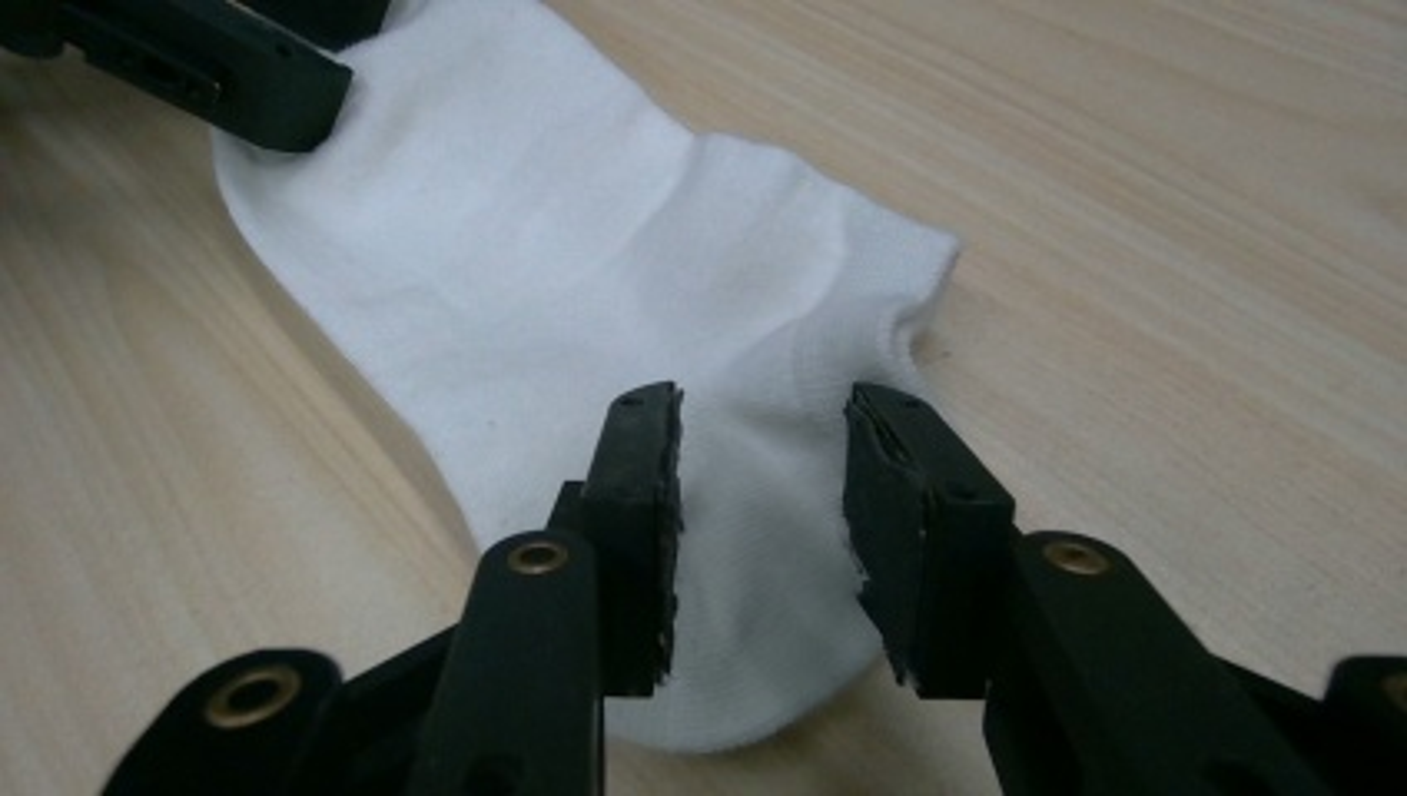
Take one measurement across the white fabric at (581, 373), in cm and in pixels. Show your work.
True size ≈ 7.2 cm
Edges: (444, 476), (833, 187)
Size in the image = √((833 - 444)² + (476 - 187)²) = 485 px
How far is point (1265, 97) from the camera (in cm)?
14.8
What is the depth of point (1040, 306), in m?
0.130
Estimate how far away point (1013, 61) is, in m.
0.159
